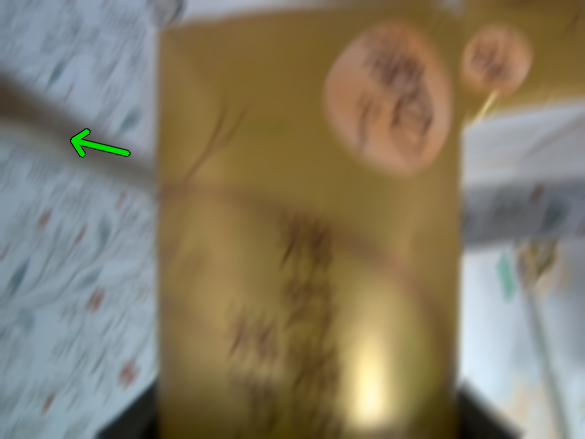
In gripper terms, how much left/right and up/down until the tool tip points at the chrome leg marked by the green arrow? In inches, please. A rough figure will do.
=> Left by 4 inches and up by 3 inches
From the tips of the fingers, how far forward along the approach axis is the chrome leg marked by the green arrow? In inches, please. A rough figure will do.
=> 2 inches
